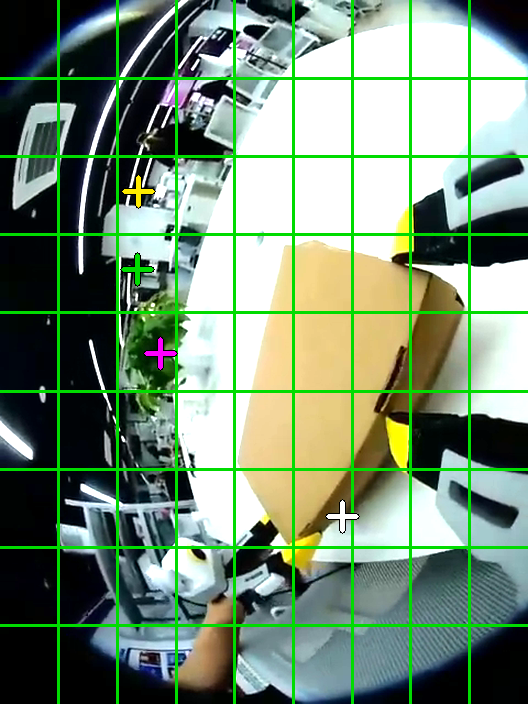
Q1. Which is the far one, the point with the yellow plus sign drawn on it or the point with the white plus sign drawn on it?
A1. The point with the yellow plus sign drawn on it

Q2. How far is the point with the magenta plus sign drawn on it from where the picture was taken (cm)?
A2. Approximately 61.2 centimeters

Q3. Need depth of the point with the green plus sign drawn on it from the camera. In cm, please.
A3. Approximately 509.8 centimeters

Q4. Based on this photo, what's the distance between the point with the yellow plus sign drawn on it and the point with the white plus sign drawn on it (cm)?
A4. Approximately 711.2 centimeters

